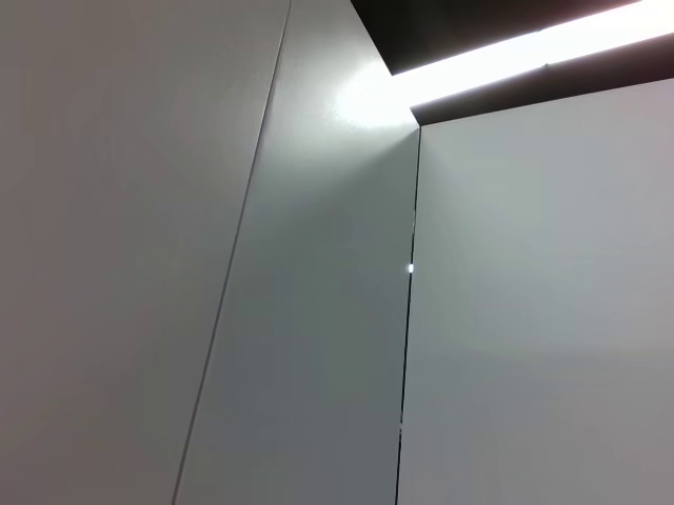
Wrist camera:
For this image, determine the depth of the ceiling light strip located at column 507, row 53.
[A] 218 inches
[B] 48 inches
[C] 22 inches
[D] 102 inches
[D]
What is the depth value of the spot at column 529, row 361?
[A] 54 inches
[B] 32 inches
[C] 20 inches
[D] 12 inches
[B]
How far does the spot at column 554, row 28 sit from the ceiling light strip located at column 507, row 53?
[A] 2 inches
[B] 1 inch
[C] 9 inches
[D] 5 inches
[C]
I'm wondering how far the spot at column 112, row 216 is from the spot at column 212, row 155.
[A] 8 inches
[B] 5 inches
[B]
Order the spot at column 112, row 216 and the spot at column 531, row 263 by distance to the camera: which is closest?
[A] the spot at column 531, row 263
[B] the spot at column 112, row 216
[B]
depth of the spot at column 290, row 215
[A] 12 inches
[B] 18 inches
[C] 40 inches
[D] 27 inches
[D]
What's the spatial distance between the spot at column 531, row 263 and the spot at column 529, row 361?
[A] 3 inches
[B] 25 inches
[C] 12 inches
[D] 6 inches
[D]
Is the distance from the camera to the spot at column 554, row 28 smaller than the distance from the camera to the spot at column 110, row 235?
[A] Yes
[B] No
[B]
